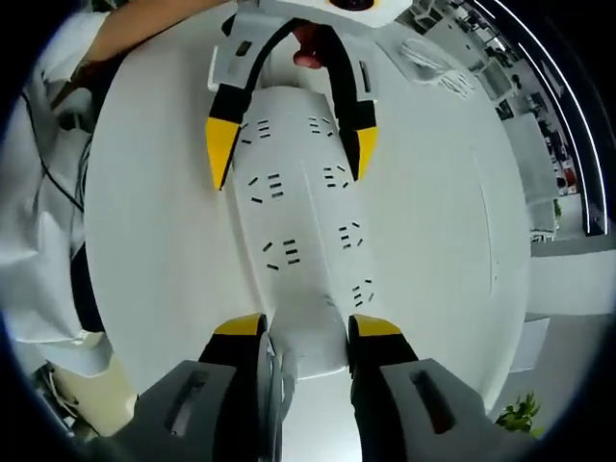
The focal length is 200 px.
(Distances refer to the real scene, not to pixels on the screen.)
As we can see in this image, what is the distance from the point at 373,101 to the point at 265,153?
9.6cm

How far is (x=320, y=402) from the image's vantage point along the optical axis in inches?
6.07

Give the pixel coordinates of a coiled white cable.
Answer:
(438, 67)

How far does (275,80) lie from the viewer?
0.171 meters

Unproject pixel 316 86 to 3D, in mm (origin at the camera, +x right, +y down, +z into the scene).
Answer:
(9, -159, 184)

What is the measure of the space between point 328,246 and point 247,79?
0.121 metres

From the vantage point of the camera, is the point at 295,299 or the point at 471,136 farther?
the point at 471,136

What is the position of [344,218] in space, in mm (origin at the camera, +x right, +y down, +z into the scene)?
(26, -8, 146)

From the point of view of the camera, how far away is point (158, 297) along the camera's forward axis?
12.4cm

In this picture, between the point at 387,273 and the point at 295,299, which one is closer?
the point at 295,299

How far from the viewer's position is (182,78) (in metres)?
0.140

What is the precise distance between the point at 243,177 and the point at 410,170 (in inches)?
7.31

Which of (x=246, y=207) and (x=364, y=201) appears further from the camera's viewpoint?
(x=364, y=201)

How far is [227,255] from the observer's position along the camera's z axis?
146 millimetres

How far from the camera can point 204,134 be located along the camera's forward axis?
147 millimetres

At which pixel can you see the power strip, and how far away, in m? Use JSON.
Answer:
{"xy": [298, 212], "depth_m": 0.135}

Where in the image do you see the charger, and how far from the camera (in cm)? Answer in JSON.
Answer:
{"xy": [310, 339], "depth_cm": 8.7}

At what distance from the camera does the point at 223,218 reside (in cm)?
14.7

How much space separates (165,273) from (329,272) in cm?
12.7

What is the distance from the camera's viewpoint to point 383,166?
0.198m
